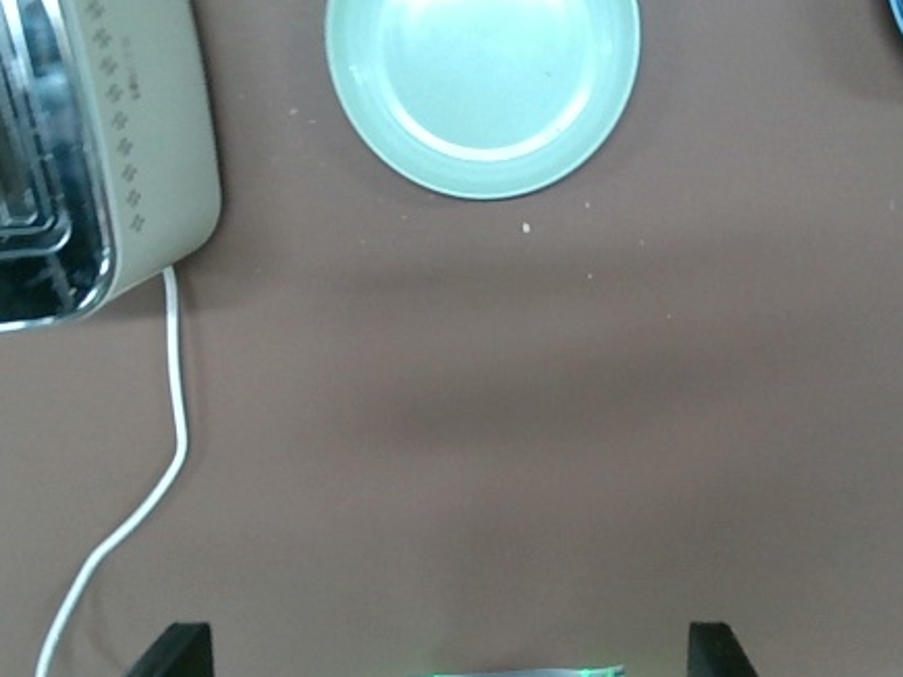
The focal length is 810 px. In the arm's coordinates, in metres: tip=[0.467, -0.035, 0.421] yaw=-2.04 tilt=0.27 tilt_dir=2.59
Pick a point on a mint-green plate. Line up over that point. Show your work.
Mint-green plate: pixel (482, 3)
Spot straight below the gripper: (502, 208)
Gap right in the picture ≈ -0.010 m
Gap up in the picture ≈ 0.135 m
Picture right, in the arm's axes = (cos(yaw), sin(yaw)) = (cos(-2.04), sin(-2.04)) = (-0.452, -0.892)
Picture up, in the arm's axes = (-sin(yaw), cos(yaw)) = (0.892, -0.452)
Move = gap right × picture right + gap up × picture up = -0.010 × (-0.452, -0.892) + 0.135 × (0.892, -0.452) = (0.125, -0.052) m
Target = tip + move = (0.467, -0.035) + (0.125, -0.052) = (0.592, -0.087) m
Length of the move = √(0.125² + (-0.052)²) = 0.135 m
Lined up before the move (within 0.02 m)? 0.135 ≥ 0.02, so no
